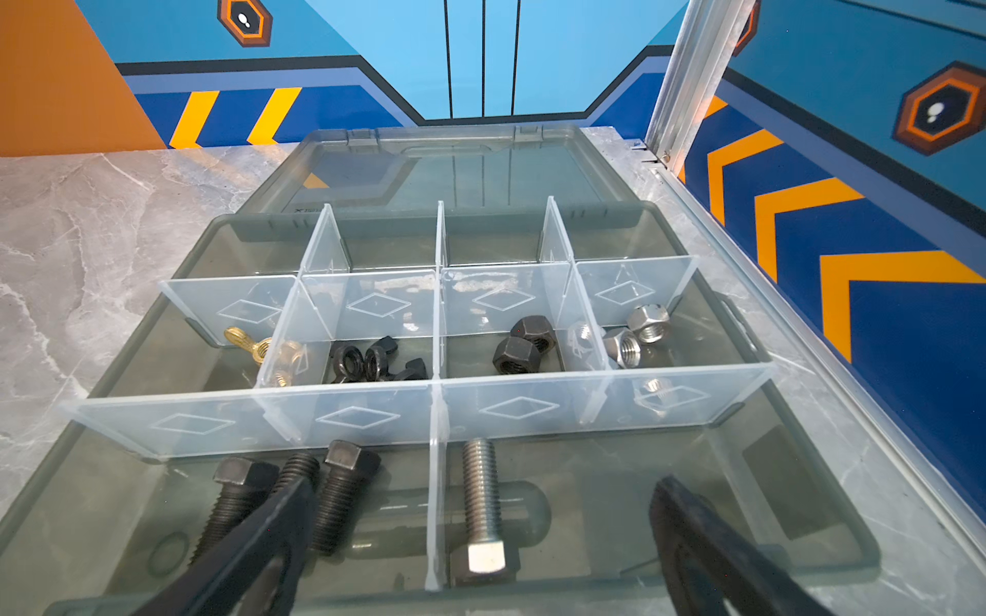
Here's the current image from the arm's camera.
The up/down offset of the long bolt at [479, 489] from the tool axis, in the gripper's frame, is 5 cm down.
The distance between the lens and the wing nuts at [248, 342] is 20 cm.
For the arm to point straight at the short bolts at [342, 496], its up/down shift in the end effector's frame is 5 cm down.
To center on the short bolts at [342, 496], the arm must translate left.
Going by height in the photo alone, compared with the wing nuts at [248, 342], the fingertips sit lower.
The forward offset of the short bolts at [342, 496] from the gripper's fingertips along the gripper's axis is 4 cm.
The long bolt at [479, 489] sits 15 cm from the camera.
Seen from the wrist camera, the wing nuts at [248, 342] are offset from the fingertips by 14 cm left.
